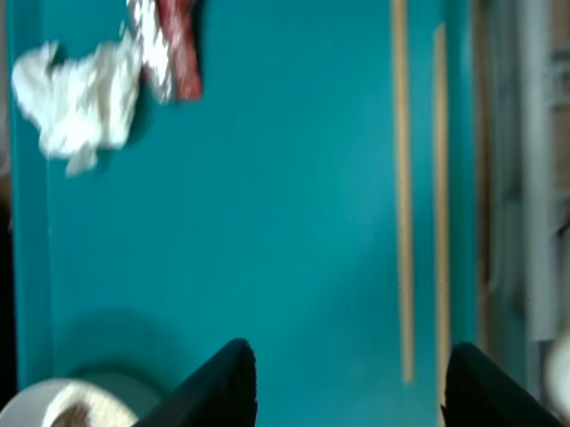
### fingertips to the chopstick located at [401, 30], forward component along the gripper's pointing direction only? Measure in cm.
23.3 centimetres or so.

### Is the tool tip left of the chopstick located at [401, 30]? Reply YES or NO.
YES

